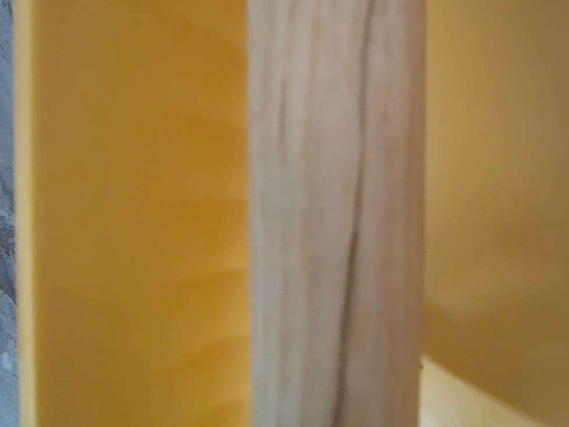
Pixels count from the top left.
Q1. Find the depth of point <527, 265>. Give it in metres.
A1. It's about 0.086 m away.

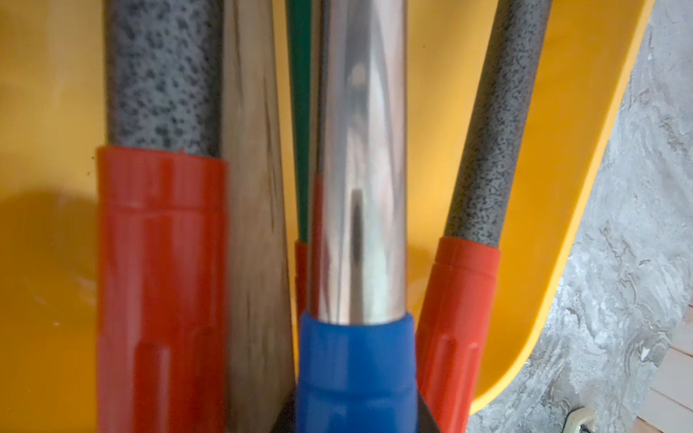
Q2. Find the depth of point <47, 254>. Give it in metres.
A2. It's about 0.130 m away.

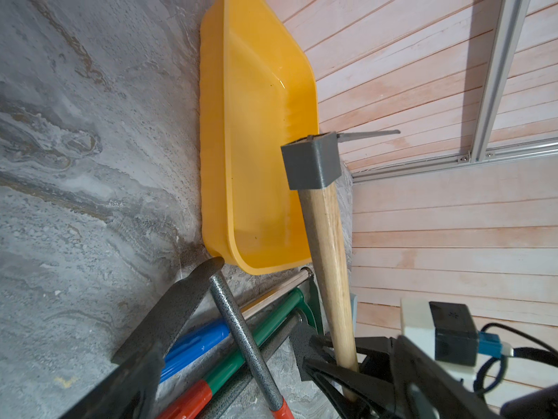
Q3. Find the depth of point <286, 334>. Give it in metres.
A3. It's about 0.393 m away.

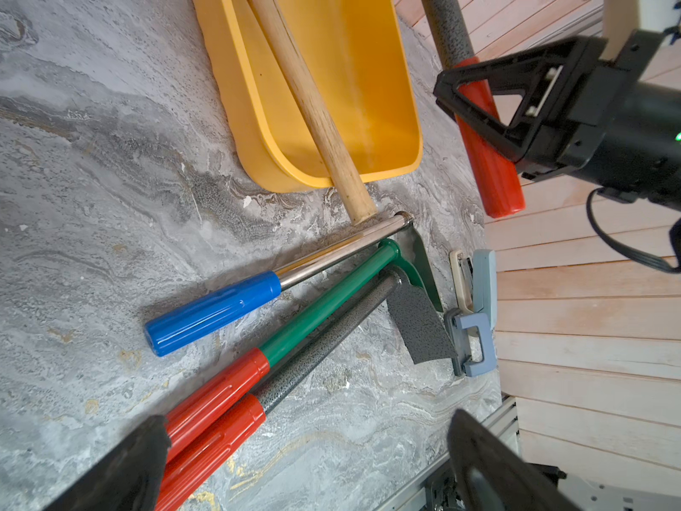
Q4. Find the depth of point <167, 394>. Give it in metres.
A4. It's about 0.201 m away.

